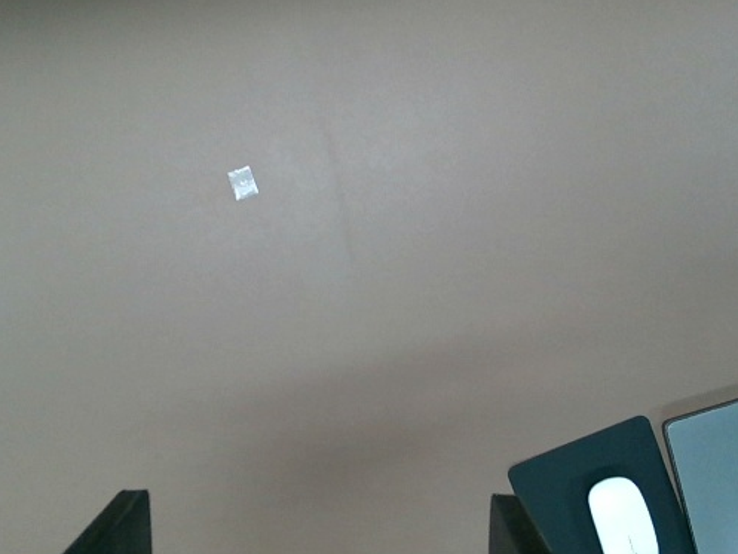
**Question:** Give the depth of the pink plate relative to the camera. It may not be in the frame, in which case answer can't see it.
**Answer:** can't see it

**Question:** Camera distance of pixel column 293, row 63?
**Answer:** roughly 0.582 m

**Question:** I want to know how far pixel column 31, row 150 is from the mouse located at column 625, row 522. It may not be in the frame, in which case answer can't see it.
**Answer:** roughly 0.728 m

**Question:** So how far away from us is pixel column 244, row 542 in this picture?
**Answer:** roughly 0.607 m

